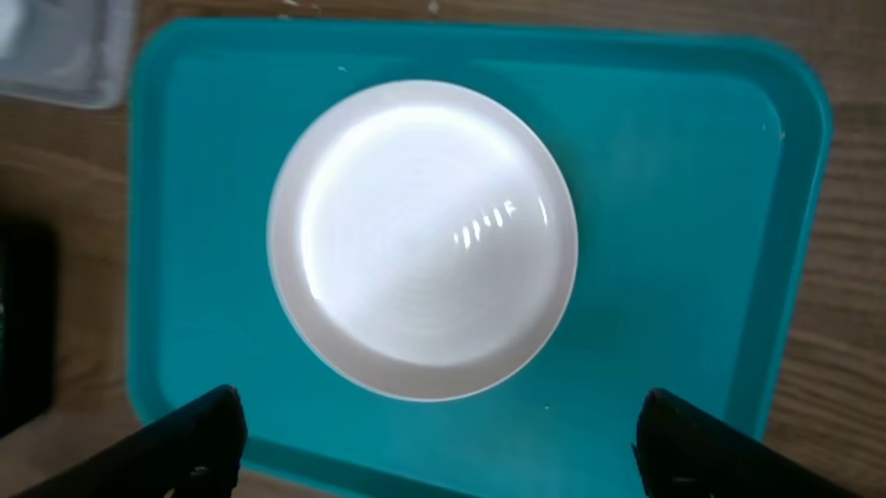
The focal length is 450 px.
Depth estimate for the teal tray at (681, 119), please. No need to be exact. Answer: 24 cm
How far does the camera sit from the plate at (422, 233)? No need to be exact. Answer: 28 cm
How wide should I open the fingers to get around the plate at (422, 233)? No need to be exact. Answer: 19 cm
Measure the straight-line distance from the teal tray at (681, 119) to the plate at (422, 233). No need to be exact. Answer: 16 cm
